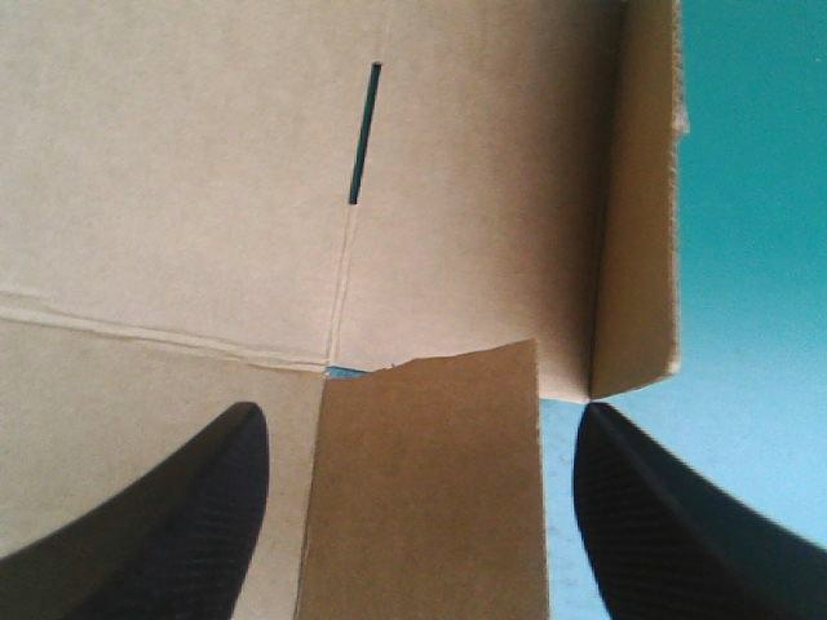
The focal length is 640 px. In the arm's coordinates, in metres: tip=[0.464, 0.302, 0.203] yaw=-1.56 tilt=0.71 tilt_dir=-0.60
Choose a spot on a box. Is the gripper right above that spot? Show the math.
Box: at (194, 268)
Where the gripper would land: (268, 429)
Error right in the picture ≈ -0.029 m
Error up in the picture ≈ 0.054 m
Picture right, in the arm's axes = (cos(yaw), sin(yaw)) = (cos(-1.56), sin(-1.56)) = (0.011, -1.000)
Picture up, in the arm's axes = (-sin(yaw), cos(yaw)) = (1.000, 0.011)
Move = error right · picture right + error up · picture up = -0.029 · (0.011, -1.000) + 0.054 · (1.000, 0.011) = (0.054, 0.030) m
Goal = tip + move = (0.464, 0.302) + (0.054, 0.030) = (0.518, 0.332) m
Length of the move = √(0.054² + 0.030²) = 0.062 m
Lined up (within 0.02 m)? 0.062 ≥ 0.02, so no
